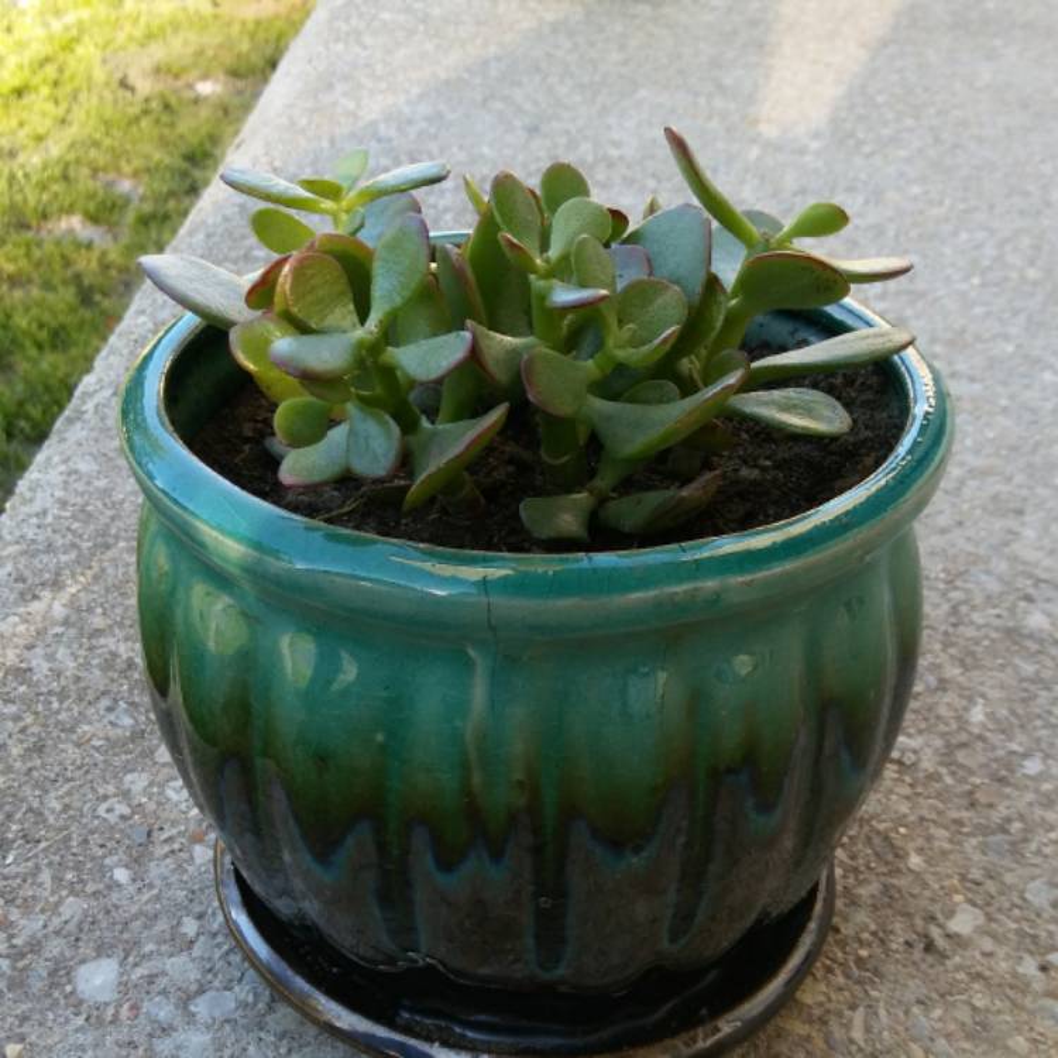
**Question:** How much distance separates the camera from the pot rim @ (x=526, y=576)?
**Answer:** The depth is 42.6 cm.

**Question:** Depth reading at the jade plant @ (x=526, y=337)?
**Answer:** 47.0 cm.

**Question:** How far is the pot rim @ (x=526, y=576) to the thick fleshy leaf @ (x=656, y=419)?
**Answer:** The distance is about 4.8 cm.

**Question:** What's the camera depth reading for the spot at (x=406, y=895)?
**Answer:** Close to 46.8 cm.

